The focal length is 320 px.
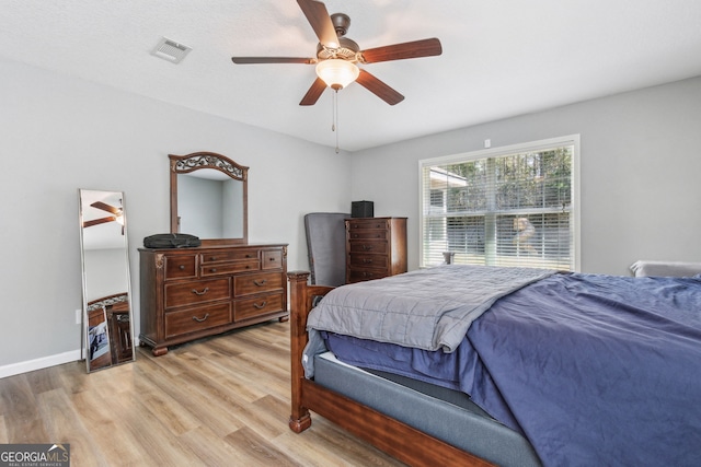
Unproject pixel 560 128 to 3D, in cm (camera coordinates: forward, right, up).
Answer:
(359, 235, 118)

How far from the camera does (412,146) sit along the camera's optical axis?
15.8 feet

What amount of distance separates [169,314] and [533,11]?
12.2ft

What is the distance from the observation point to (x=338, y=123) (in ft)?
13.3

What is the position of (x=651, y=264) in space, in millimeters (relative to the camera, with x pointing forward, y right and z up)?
(2902, 2732, -279)

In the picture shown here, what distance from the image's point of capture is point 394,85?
304 centimetres

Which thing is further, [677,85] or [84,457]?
[677,85]

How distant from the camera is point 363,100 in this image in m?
3.36

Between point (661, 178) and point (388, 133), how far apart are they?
3.00m

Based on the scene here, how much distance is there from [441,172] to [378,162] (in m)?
1.12

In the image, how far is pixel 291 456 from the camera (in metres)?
1.61

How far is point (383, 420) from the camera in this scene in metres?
1.46

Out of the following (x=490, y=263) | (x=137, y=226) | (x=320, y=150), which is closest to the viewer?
(x=137, y=226)

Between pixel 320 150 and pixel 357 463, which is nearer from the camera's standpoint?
pixel 357 463

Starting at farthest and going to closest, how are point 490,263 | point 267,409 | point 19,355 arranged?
point 490,263, point 19,355, point 267,409

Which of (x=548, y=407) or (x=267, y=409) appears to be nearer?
(x=548, y=407)

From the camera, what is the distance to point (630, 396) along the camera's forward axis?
93 cm

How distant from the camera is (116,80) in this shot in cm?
292

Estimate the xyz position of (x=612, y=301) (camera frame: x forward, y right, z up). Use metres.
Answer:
(1.47, 1.21, -0.31)

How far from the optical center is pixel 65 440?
1752 mm

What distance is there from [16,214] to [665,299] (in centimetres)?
442

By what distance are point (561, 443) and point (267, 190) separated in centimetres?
400

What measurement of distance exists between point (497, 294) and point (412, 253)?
3312 millimetres
